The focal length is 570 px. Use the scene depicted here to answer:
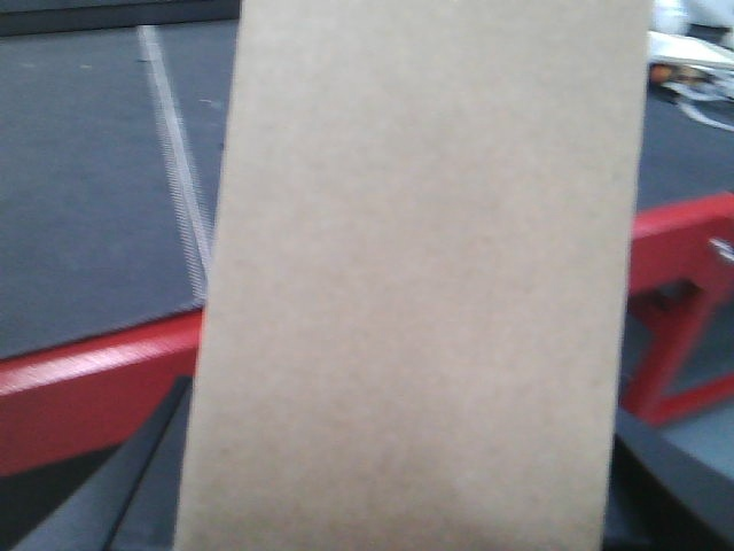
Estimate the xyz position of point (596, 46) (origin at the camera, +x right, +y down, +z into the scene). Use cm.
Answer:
(3.1, -2.8, 7.7)

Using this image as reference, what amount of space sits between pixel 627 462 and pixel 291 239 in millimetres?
56

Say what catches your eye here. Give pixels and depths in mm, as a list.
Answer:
- cardboard box (424,277): 75 mm

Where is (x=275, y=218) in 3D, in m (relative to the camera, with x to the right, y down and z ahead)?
(-0.012, -0.005, 0.075)

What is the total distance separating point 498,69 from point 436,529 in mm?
61

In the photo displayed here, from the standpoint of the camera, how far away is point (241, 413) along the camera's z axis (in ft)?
0.244

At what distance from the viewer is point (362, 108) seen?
0.075 metres

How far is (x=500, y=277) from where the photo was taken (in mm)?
75

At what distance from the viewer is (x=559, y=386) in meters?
0.076

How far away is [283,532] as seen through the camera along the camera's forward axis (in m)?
0.074

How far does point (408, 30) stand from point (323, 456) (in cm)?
5.7

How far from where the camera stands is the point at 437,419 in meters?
0.076

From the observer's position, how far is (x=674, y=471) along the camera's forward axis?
0.074m

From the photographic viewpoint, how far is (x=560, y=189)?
7.6 cm

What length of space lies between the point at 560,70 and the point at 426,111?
0.74 inches
